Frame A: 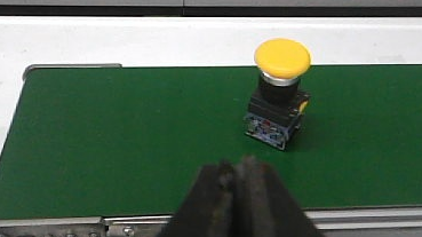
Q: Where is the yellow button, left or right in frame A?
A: right
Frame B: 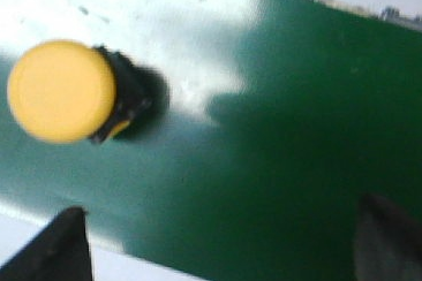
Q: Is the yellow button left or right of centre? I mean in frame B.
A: left
